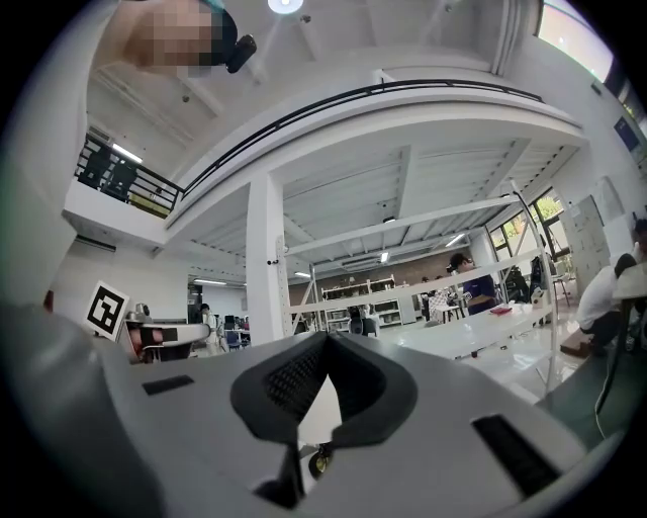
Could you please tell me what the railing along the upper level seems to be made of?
The railing appears to be made of dark-painted metal.
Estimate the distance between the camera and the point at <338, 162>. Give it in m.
1.29 m.
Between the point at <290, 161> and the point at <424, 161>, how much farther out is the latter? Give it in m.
0.40 m.
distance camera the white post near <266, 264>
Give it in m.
1.03 m.
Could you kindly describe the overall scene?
This is a wide fisheye view of a bright indoor workspace with white walls, a high ceiling and an upper level with a dark railing. A dark gripper is in the foreground, with a black-and-white square marker off to the left. Several people, along with shelves and white frames, can be seen further back and to the right.
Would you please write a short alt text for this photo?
Fisheye view past a dark gripper into a bright, white two-level workspace with people in the background.
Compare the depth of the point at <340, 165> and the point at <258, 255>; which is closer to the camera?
The point at <258, 255>.
